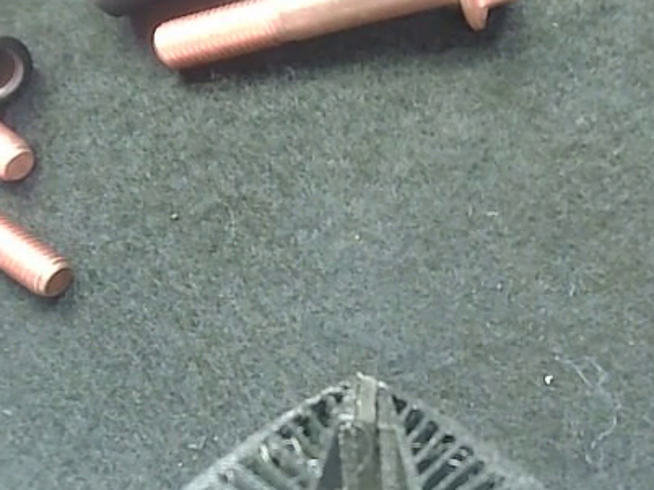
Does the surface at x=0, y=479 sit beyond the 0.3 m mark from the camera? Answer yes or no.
no
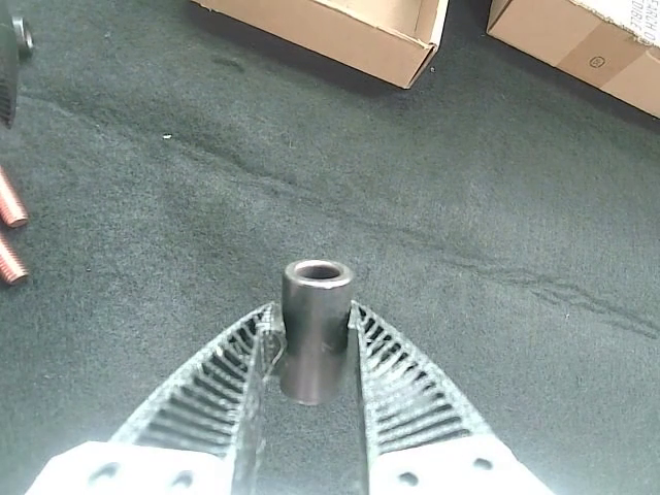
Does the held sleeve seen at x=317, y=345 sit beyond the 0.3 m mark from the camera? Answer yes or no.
no
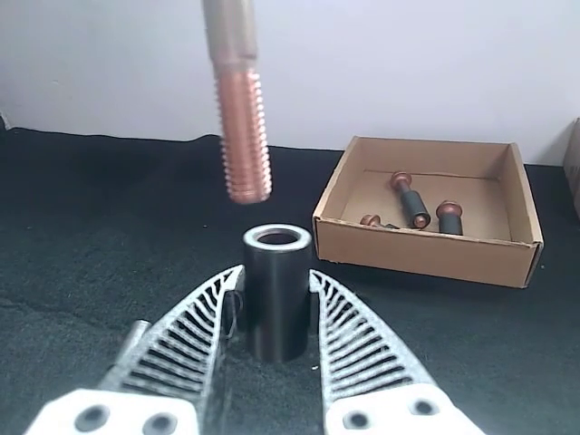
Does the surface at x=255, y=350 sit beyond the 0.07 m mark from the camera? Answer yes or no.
yes
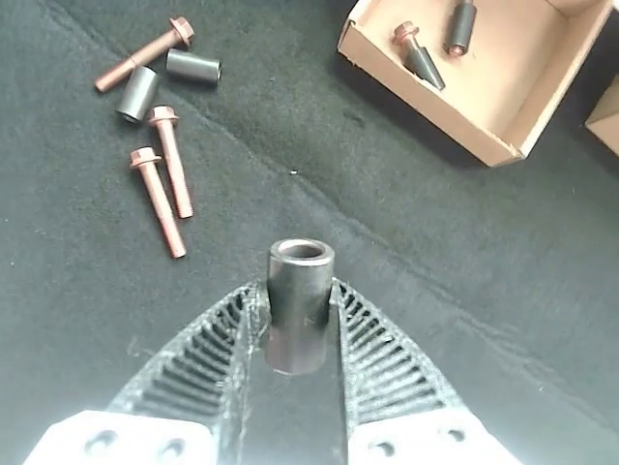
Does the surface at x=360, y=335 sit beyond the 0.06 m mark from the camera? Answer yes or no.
yes
